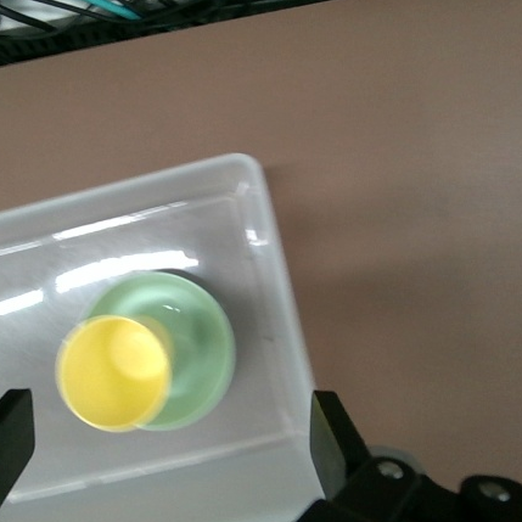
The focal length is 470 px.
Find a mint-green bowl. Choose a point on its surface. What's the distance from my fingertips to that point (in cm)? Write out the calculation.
Where the fingertips would meet: at (172, 419), depth ~ 16.4 cm
Mint-green bowl: at (191, 340), depth ~ 40.5 cm
Forward = object depth - fingertip depth = 40.5 - 16.4 = 24.1 cm
Right of the fingertips ~ 0.1 cm
Down from the fingertips ~ 2.2 cm
Distance = sqrt(forward**2 + right**2 + down**2) = sqrt(24.1**2 + 0.1**2 + 2.2**2) = 24.2 cm
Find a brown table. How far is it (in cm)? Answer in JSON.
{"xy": [417, 163], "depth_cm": 39.9}
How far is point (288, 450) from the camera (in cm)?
39.9
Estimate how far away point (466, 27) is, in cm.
40.1
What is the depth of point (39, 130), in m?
0.418
